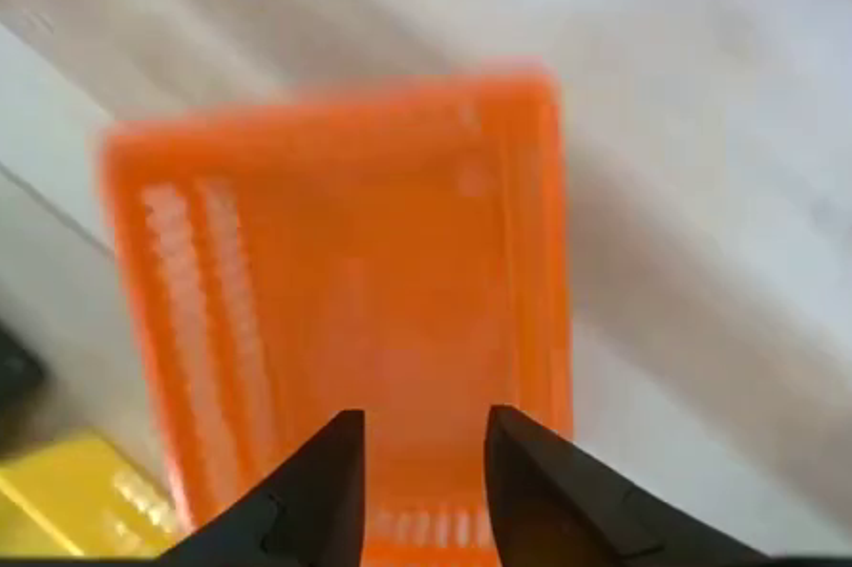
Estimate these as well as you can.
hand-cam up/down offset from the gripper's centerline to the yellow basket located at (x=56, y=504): 2.7 inches down
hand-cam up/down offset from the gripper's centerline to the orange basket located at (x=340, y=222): 0.7 inches up
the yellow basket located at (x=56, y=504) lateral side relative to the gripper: left
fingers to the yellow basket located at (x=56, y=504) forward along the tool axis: 2.8 inches
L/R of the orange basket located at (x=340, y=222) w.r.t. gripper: left
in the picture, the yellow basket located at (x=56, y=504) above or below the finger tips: below
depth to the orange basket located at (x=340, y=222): 7.9 inches
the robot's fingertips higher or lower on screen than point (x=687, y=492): higher
